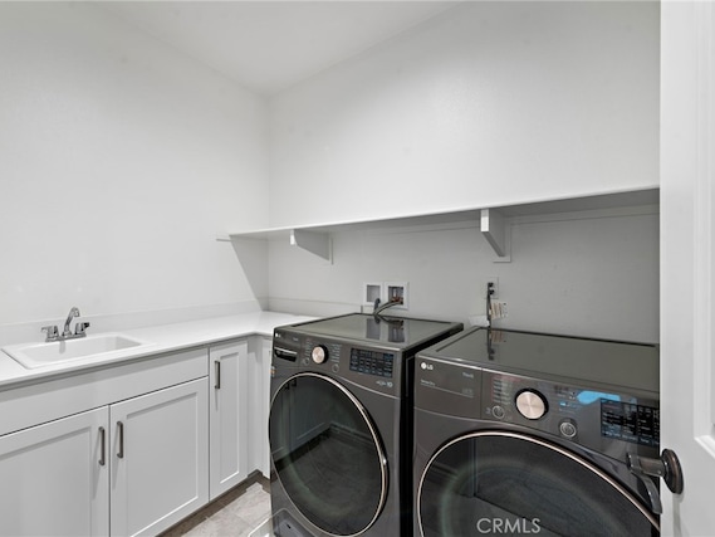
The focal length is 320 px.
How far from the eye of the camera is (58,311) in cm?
154

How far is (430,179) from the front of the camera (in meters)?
1.78

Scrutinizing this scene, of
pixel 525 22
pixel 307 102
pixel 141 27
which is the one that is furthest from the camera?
pixel 307 102

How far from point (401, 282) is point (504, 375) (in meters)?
1.04

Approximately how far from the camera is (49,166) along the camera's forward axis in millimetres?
1515

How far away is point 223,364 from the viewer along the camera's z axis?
162cm

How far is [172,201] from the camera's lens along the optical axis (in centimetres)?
200

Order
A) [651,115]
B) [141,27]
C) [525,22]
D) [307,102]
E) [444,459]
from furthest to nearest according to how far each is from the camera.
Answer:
[307,102] → [141,27] → [525,22] → [651,115] → [444,459]

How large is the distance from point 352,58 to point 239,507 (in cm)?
273

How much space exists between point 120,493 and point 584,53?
2.63 m

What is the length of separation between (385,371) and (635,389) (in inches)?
25.5

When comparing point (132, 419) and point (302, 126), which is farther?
point (302, 126)

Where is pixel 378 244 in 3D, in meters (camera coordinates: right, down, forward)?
(0.13, -0.15, 1.97)

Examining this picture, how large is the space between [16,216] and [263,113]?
1.70m

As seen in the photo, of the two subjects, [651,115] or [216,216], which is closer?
[651,115]

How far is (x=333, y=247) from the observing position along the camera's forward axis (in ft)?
7.11

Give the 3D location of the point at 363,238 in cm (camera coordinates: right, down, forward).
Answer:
(4, -19, 203)

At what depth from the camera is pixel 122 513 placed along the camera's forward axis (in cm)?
125

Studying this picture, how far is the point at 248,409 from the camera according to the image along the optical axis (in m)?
1.74

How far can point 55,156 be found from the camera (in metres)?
1.53

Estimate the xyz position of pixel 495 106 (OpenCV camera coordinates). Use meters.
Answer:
(0.67, -0.79, 1.58)

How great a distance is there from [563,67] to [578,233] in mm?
729

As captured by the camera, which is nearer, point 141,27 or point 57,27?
point 57,27
